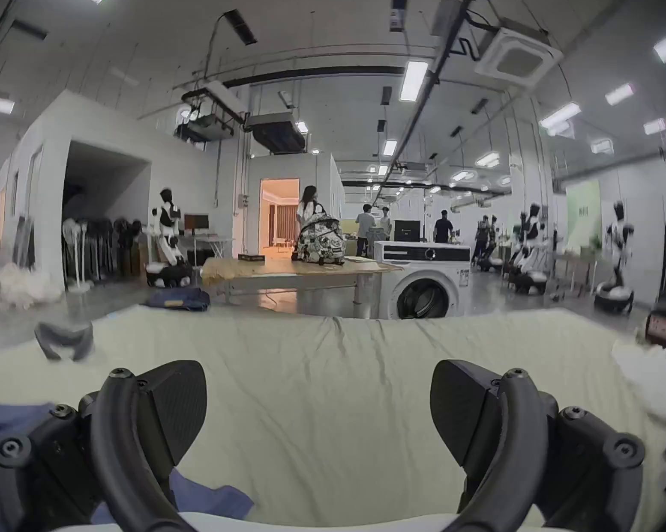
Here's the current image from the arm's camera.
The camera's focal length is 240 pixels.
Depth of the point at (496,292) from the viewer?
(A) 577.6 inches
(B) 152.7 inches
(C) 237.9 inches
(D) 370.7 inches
(B) 152.7 inches
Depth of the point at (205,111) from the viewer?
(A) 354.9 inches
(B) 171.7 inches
(B) 171.7 inches
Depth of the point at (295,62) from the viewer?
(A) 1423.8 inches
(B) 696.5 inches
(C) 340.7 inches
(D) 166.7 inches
(D) 166.7 inches
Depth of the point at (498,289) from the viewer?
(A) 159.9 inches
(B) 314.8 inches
(A) 159.9 inches
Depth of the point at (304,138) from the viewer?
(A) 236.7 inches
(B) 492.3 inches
(A) 236.7 inches
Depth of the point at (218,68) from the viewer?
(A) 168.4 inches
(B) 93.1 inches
(A) 168.4 inches
